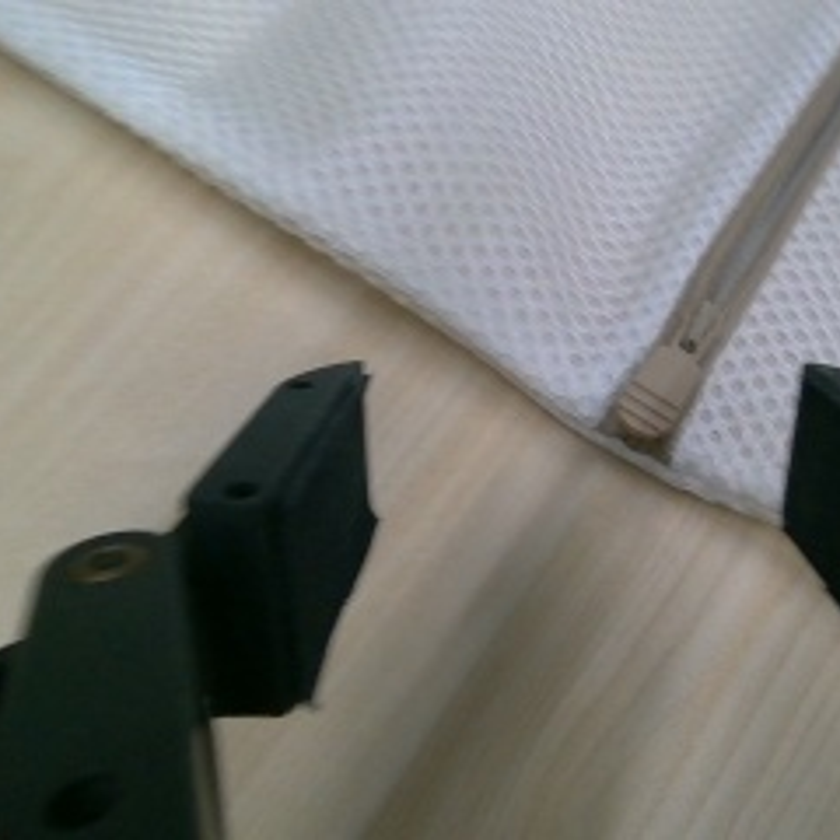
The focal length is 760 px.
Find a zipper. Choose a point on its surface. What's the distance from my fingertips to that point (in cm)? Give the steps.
Where the fingertips would meet: pixel (596, 433), depth ≈ 11.2 cm
Zipper: pixel (656, 400), depth ≈ 14.3 cm
Forward = object depth - fingertip depth = 14.3 - 11.2 = 3.1 cm
Right of the fingertips ≈ 1.4 cm
Down from the fingertips ≈ -0.6 cm
Straight-line distance = √(forward² + right² + down²) = √(3.1² + 1.4² + (-0.6)²) = 3.5 cm
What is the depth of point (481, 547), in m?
0.137
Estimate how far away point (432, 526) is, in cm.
13.7
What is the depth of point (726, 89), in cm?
16.9
